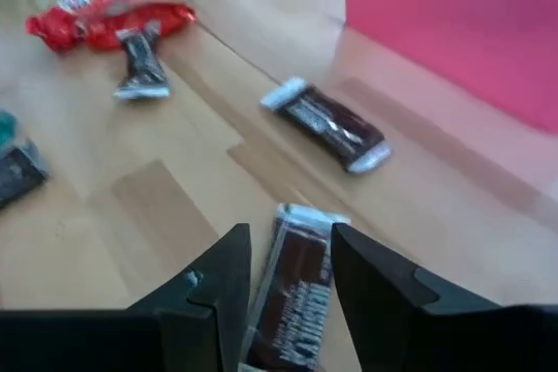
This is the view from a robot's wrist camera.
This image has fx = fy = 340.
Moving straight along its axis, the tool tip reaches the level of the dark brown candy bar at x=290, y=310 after 0.6 cm.
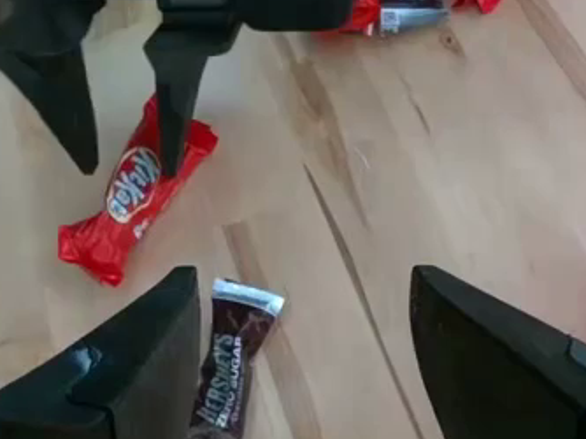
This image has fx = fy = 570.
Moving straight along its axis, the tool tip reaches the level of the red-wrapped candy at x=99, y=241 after 12.2 cm.
